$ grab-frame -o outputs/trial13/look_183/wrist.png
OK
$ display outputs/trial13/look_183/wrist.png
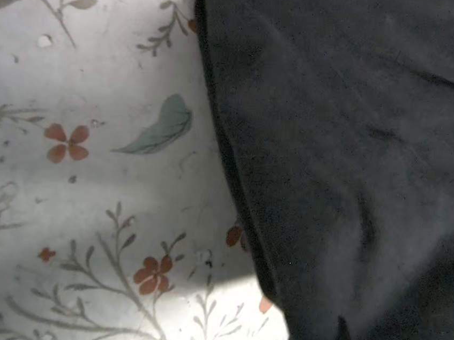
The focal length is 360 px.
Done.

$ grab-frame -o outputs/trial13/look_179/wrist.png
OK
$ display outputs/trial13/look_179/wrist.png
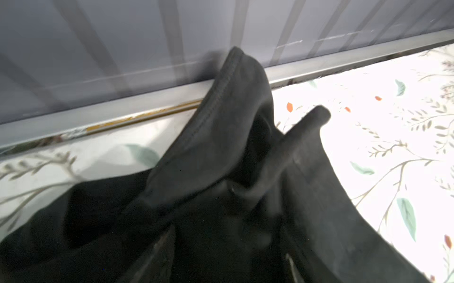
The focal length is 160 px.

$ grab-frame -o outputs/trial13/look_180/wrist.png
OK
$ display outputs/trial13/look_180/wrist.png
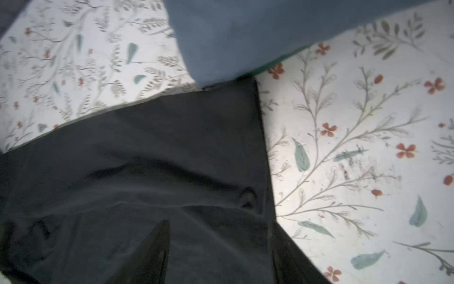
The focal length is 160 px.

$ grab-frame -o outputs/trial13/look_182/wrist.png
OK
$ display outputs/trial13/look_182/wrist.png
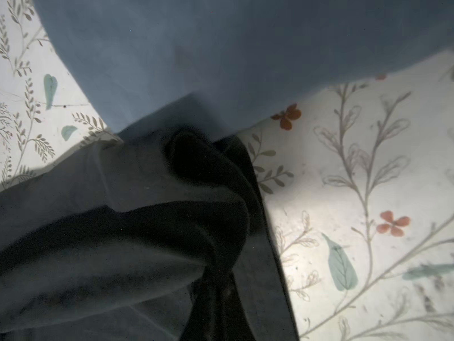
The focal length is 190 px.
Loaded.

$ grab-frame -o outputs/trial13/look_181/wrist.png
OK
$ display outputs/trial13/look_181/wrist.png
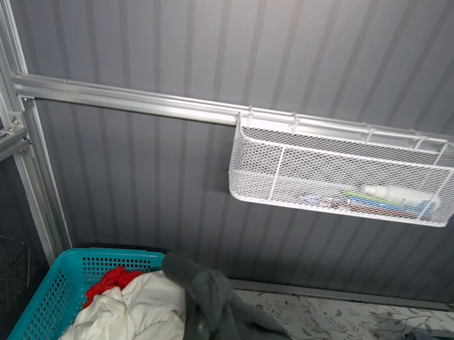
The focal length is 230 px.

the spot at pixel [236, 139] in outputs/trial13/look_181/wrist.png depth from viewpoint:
16.5in.
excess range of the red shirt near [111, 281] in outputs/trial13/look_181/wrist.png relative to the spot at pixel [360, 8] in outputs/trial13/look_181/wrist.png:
4.6in.
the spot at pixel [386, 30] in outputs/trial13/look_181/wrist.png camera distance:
16.1in.
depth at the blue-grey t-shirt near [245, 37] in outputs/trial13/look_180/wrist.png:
5.2in.
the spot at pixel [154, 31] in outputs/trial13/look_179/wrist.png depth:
4.7in.
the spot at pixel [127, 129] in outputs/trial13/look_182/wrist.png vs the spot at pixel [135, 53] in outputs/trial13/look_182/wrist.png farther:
The spot at pixel [127, 129] in outputs/trial13/look_182/wrist.png.
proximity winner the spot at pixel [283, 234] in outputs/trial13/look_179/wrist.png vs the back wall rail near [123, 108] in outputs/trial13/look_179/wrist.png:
The spot at pixel [283, 234] in outputs/trial13/look_179/wrist.png.
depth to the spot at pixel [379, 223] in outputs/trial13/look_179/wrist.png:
4.7in.
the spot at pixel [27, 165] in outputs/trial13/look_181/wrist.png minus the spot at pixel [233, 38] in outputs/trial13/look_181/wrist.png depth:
2.6in.
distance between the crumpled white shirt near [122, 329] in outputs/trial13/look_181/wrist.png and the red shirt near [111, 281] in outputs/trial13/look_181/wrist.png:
4.2in.
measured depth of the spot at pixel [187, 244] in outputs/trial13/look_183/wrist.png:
5.6in.
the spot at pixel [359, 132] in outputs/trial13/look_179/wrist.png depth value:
5.9in.
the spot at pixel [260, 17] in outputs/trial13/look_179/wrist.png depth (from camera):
5.5in.
